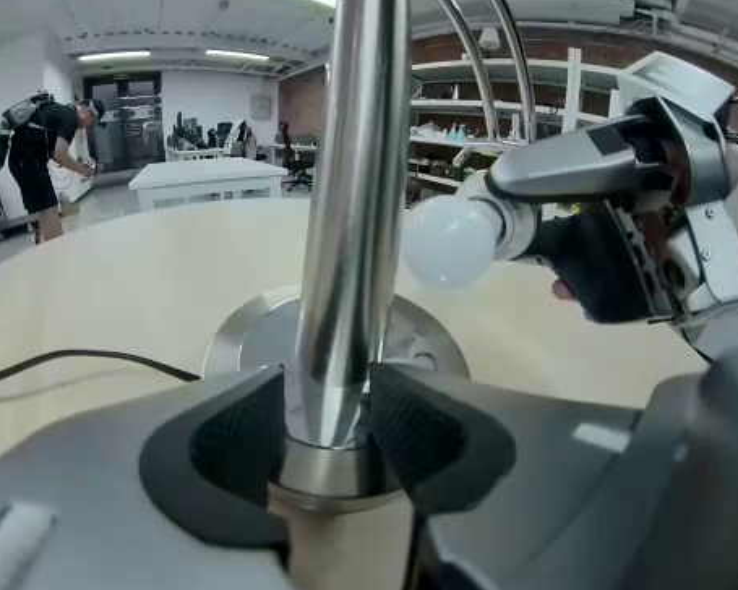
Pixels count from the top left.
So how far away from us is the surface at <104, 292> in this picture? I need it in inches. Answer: approx. 6.5 in
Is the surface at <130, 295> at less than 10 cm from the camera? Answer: no
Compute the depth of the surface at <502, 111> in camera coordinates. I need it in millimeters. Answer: approx. 1940 mm
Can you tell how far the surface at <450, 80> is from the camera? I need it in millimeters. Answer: approx. 2368 mm
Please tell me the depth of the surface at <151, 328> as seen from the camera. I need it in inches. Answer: approx. 6.0 in
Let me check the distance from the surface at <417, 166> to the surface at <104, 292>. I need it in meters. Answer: approx. 3.296 m
